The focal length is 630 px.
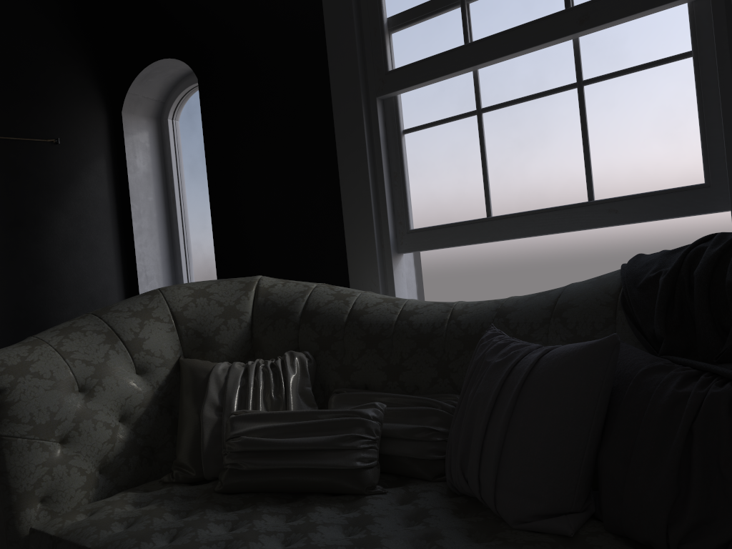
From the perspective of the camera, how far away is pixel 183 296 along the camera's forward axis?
2.52 meters

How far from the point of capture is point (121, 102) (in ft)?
14.2

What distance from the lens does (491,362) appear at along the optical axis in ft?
5.60

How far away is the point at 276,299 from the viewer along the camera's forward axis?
2.54 metres

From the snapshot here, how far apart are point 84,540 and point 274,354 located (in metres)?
0.94

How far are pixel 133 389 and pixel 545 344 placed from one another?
4.72 ft

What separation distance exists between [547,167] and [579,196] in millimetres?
173

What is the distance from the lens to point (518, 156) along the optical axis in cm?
258

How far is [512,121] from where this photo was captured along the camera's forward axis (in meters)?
2.59

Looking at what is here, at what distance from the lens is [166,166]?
4.55 meters

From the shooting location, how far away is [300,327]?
8.03 feet

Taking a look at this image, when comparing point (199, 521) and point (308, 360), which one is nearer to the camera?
point (199, 521)

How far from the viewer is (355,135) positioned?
2947 mm

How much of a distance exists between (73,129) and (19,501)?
2.90 meters

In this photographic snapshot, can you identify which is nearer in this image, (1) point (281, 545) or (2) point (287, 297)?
(1) point (281, 545)

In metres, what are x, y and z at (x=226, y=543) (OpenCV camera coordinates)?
(-0.34, 0.63, 1.57)

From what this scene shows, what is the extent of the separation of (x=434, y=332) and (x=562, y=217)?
74cm

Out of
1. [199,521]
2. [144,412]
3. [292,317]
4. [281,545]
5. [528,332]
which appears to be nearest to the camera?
[281,545]

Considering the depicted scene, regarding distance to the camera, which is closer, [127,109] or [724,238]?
[724,238]

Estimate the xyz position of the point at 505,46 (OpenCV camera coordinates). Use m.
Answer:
(0.55, -0.95, 2.51)

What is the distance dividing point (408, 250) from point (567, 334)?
1184mm

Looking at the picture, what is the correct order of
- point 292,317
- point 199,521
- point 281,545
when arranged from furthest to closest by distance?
point 292,317 → point 199,521 → point 281,545

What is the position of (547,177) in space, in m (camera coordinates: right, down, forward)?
(0.72, -0.43, 2.51)
